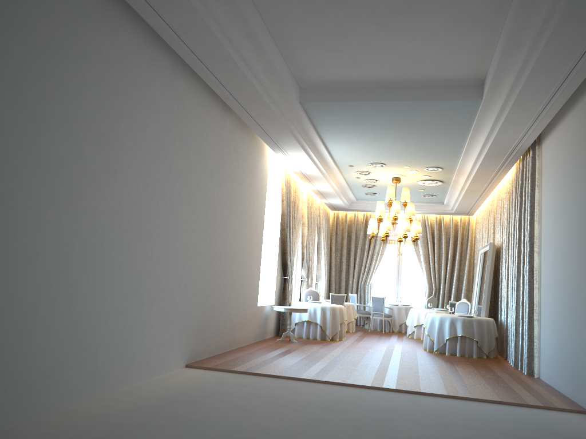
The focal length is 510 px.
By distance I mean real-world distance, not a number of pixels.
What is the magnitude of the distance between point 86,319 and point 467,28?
553 cm

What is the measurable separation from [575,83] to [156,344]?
6.31 meters

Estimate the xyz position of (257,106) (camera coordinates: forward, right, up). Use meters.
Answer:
(8.07, -0.56, 1.81)

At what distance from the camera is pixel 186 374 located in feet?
22.9

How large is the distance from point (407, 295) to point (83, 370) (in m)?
20.8

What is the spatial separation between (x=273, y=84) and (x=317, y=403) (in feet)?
14.9

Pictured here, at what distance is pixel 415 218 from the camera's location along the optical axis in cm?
1804

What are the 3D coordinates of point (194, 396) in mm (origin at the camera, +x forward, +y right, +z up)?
(5717, -1112, -1995)

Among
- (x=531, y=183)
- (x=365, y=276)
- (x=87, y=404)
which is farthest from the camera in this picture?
(x=365, y=276)

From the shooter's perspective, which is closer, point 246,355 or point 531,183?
point 246,355

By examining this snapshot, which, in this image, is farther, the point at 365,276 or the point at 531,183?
the point at 365,276

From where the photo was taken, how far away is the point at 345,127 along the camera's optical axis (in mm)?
9682

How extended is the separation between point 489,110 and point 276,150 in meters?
4.36

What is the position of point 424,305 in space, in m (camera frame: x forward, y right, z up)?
(17.40, 4.50, -2.95)

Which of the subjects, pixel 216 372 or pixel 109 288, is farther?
pixel 216 372

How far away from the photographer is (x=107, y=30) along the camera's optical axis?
529 cm

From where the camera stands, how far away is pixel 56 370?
4.73 meters

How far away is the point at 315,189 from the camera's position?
14.8 meters

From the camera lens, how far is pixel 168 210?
6.77 metres

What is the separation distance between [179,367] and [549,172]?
677cm

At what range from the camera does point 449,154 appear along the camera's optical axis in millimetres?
10981

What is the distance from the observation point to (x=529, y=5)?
5.15m

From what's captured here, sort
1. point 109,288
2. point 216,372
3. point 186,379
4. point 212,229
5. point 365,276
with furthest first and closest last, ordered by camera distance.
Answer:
point 365,276
point 212,229
point 216,372
point 186,379
point 109,288
